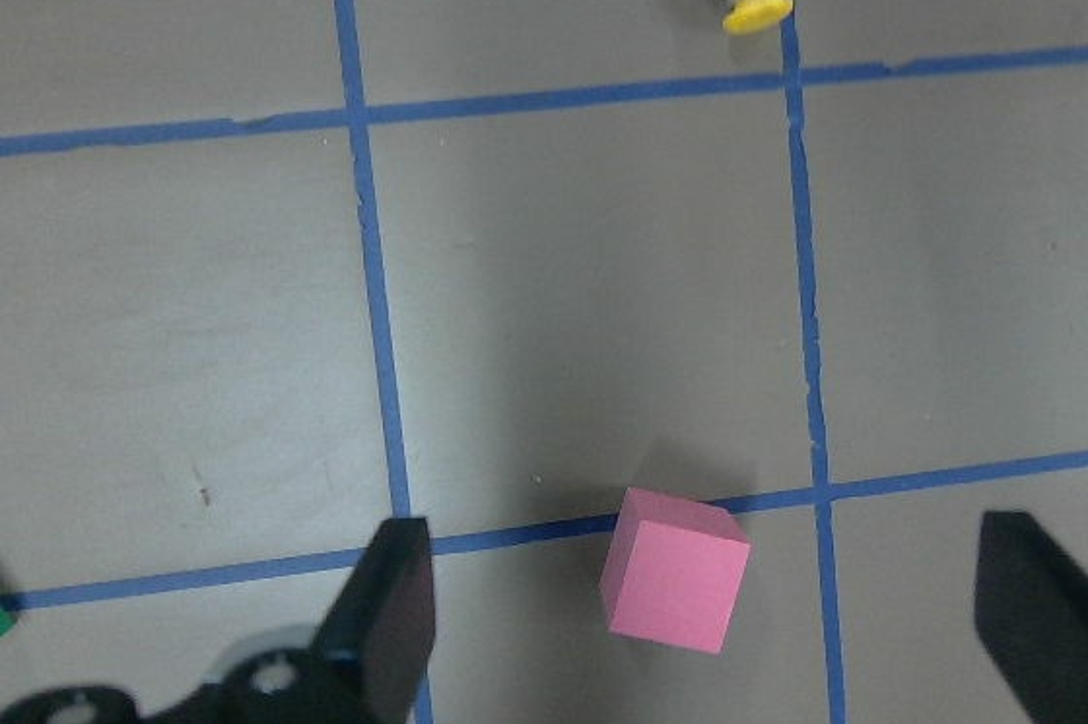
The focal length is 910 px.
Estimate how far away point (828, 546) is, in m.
0.527
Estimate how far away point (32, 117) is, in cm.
45.6
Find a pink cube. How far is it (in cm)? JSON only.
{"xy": [671, 579], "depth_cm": 45.5}
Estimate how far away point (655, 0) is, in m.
0.491
